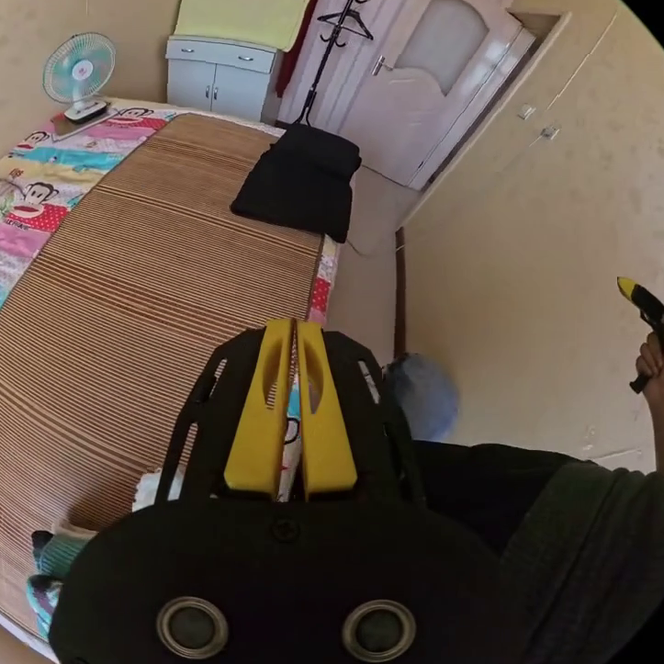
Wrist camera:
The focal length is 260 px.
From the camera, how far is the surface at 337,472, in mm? 64 millimetres.
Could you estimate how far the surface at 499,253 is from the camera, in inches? 34.4 inches.
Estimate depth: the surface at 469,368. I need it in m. 0.905 metres.
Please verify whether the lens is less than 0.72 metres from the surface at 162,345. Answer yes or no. Yes.
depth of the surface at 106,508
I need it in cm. 26.0 centimetres.
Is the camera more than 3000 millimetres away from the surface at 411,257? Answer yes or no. No.
